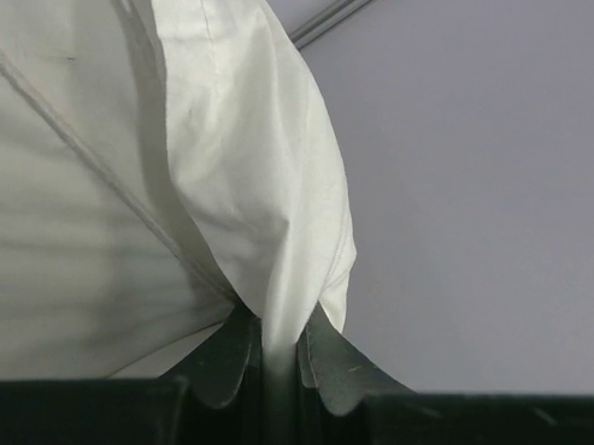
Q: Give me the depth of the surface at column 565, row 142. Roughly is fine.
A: 71 cm
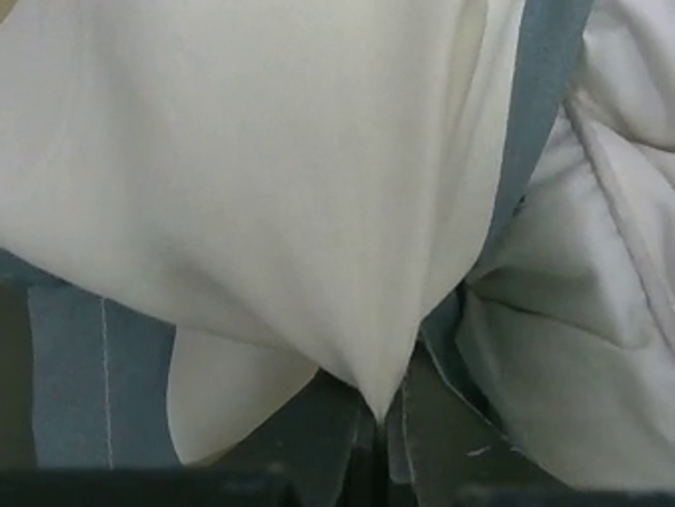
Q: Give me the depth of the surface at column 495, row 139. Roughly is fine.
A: 13 cm
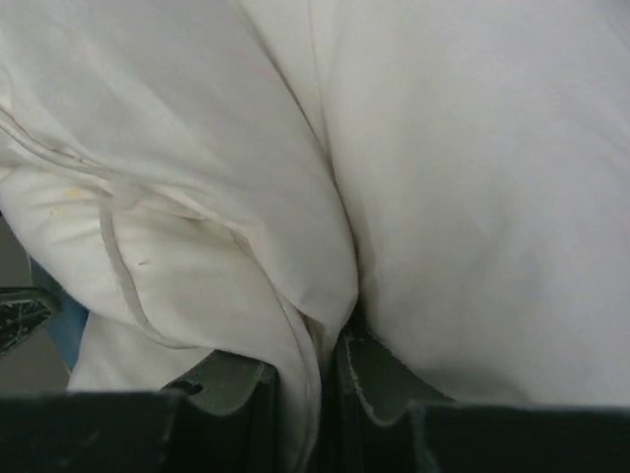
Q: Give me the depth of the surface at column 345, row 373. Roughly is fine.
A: 9 cm
